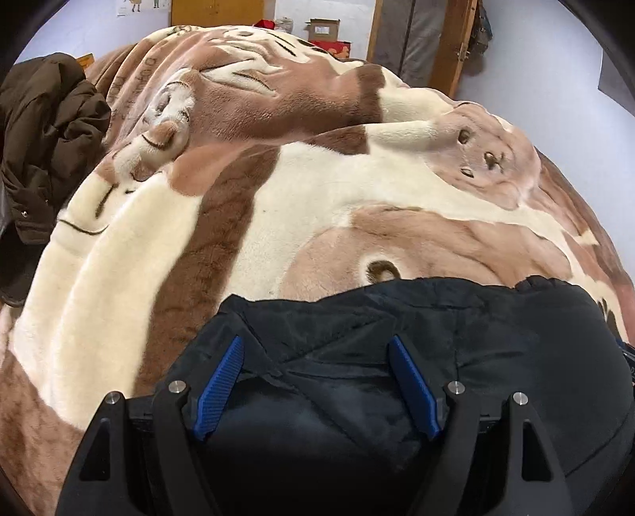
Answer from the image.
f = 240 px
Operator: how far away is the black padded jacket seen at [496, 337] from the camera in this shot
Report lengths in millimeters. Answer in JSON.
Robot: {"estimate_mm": 126}
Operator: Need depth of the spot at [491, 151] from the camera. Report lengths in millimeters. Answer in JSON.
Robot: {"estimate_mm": 338}
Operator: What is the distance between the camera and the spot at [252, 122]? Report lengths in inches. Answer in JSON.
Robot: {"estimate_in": 12.1}
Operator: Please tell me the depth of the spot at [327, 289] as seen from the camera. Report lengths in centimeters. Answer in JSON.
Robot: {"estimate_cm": 19.2}
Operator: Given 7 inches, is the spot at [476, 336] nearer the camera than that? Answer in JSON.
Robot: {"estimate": true}
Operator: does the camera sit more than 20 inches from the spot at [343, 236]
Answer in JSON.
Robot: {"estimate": false}
